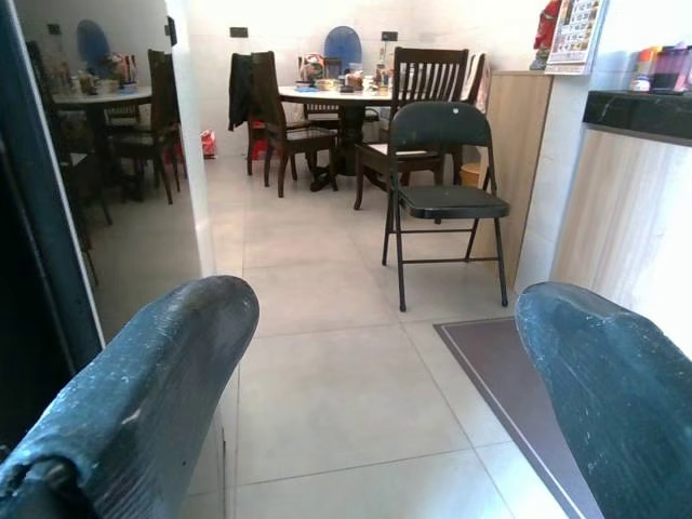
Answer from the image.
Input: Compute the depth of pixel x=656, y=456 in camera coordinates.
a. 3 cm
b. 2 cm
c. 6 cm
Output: c. 6 cm
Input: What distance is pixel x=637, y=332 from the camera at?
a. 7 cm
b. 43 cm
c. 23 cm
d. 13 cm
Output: a. 7 cm
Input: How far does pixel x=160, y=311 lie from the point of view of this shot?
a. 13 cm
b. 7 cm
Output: b. 7 cm
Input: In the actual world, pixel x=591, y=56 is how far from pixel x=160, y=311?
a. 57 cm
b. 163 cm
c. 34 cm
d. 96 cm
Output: b. 163 cm
